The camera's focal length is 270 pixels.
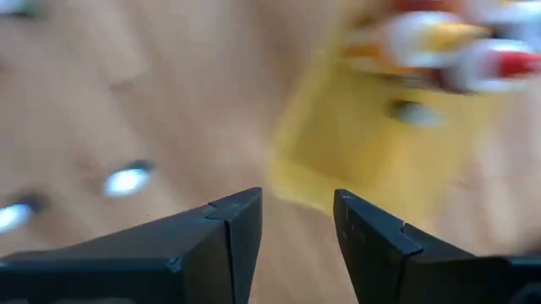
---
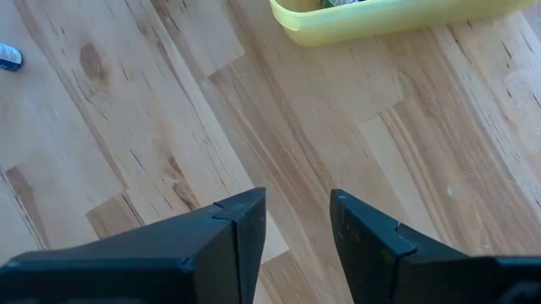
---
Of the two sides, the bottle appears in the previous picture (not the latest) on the right.
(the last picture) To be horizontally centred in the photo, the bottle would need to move right.
